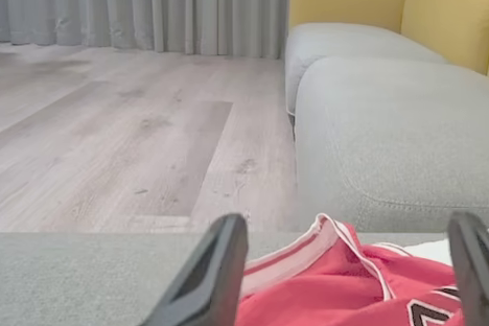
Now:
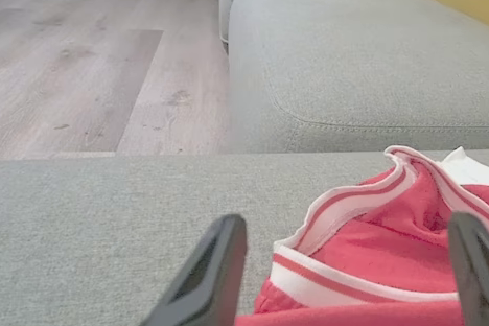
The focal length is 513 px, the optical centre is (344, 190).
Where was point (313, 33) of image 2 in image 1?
[380, 115]
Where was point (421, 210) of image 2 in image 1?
out of view
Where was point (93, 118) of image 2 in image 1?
[169, 184]
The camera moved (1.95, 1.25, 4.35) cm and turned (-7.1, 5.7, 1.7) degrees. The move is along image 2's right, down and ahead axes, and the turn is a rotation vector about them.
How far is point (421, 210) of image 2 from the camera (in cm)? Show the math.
Match in image 1: out of view, so can't triangulate
Depth by eye ≈ 25.9 cm
